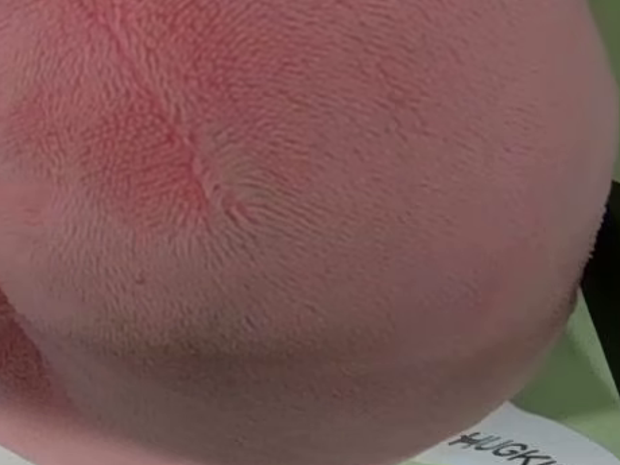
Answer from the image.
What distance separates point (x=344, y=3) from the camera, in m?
Approximately 0.071 meters.
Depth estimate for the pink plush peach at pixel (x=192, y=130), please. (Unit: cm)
Approximately 7.1 centimeters.
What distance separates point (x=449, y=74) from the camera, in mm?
Approximately 75 millimeters.
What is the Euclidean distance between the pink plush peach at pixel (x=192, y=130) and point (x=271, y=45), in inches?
Approximately 0.4 inches.
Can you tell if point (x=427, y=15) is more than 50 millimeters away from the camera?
Yes.
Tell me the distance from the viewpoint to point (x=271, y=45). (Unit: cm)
Approximately 7.0 centimeters.
